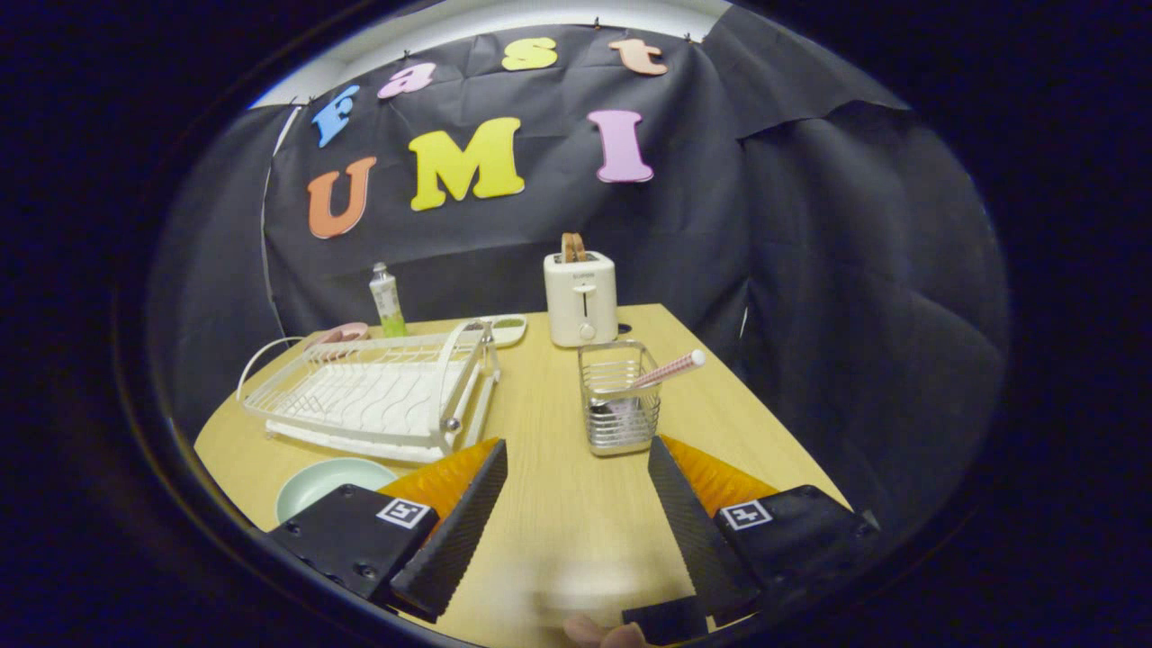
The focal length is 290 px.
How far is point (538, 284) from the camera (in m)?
0.81
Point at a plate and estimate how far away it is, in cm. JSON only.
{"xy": [365, 473], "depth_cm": 19.6}
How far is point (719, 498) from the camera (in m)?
0.08
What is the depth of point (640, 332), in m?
0.57
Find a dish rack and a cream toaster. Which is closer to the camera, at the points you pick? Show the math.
Dish rack: pixel (370, 397), depth ≈ 35.0 cm
Cream toaster: pixel (578, 280), depth ≈ 46.8 cm
Comparison: 35.0 < 46.8
Closer: dish rack
